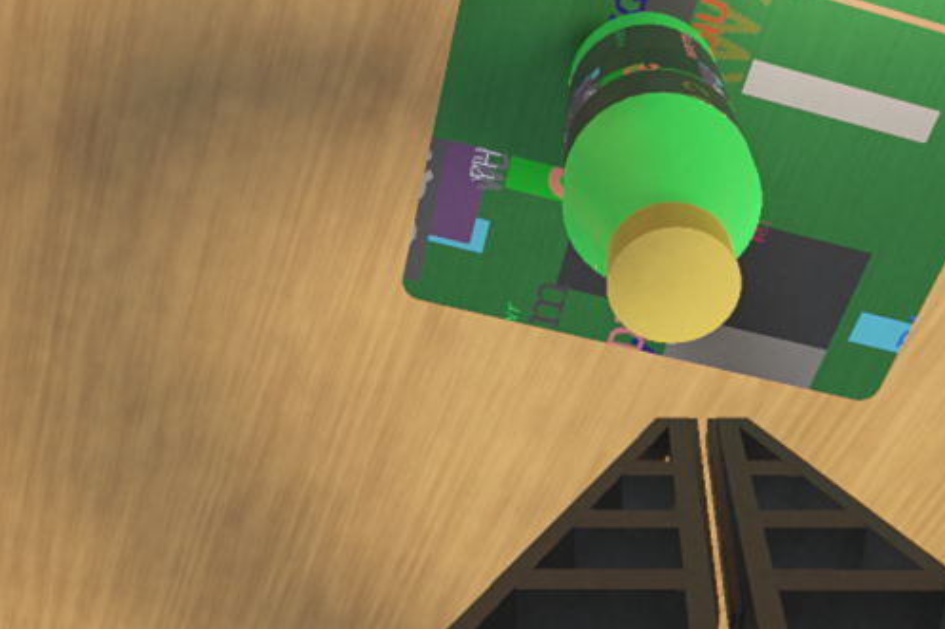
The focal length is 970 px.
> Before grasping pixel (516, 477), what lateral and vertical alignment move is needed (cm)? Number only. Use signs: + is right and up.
[-5.3, -21.6]
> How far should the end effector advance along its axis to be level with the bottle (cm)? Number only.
11.9
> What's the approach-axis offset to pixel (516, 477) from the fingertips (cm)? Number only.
23.3
